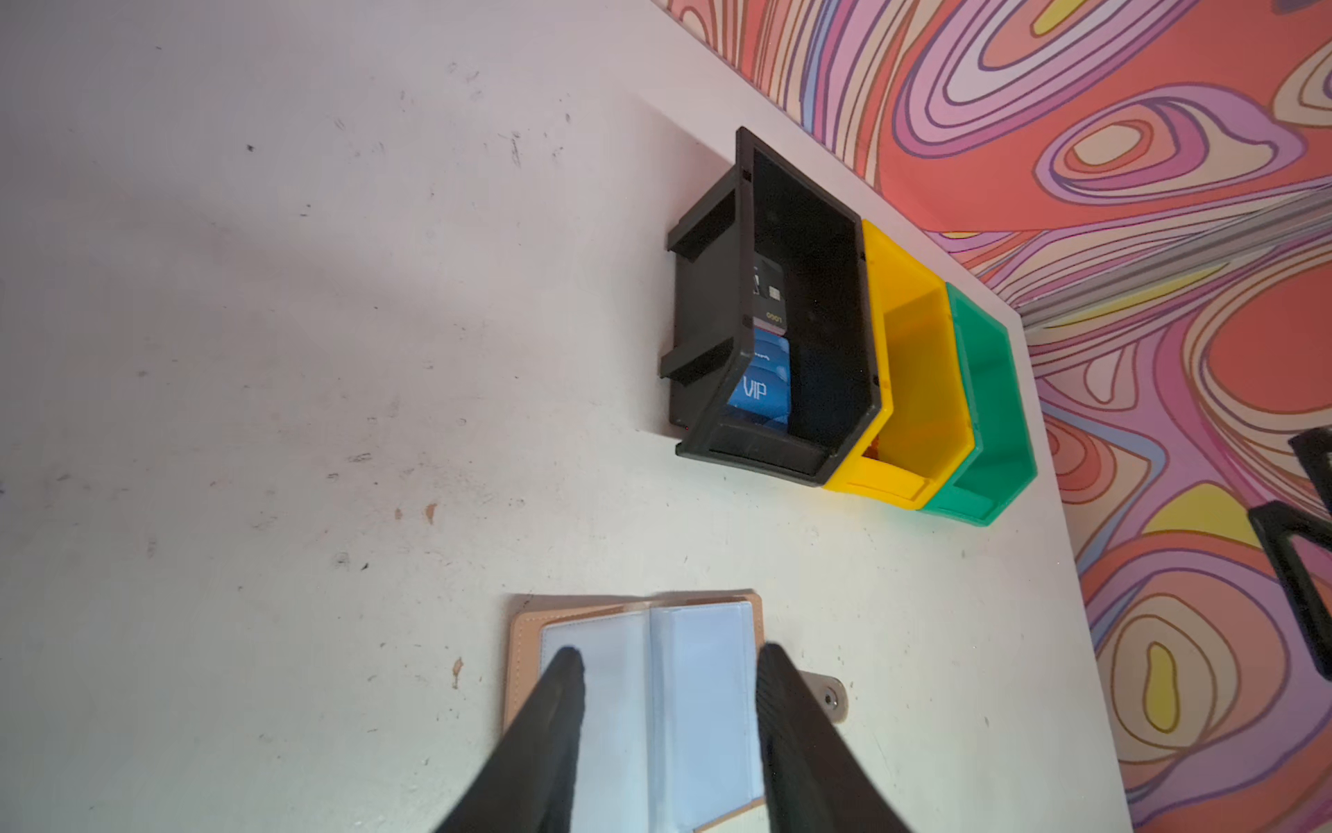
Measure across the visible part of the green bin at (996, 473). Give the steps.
True size ≈ 18.4 cm
Opposite edges: (974, 524), (998, 322)
Apparent size = √((998 - 974)² + (524 - 322)²) = 203 px
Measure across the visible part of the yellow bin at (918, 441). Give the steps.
True size ≈ 18.3 cm
Opposite edges: (894, 505), (927, 270)
Apparent size = √((927 - 894)² + (505 - 270)²) = 237 px
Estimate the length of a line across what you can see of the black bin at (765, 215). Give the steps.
True size ≈ 18.3 cm
Opposite edges: (765, 472), (782, 159)
Apparent size = √((782 - 765)² + (472 - 159)²) = 313 px
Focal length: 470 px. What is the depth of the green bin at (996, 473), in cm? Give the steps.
Distance from the camera = focal length · true size / apparent size = 470 · 18.4 / 203 = 42.6 cm
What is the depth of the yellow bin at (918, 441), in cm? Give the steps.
Distance from the camera = focal length · true size / apparent size = 470 · 18.3 / 237 = 36.3 cm
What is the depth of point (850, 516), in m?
0.38
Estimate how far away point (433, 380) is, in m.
0.22
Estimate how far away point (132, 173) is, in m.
0.17
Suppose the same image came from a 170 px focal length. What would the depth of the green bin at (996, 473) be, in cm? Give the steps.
Distance from the camera = focal length · true size / apparent size = 170 · 18.4 / 203 = 15.4 cm
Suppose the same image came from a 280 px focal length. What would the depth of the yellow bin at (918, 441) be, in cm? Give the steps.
Distance from the camera = focal length · true size / apparent size = 280 · 18.3 / 237 = 21.6 cm
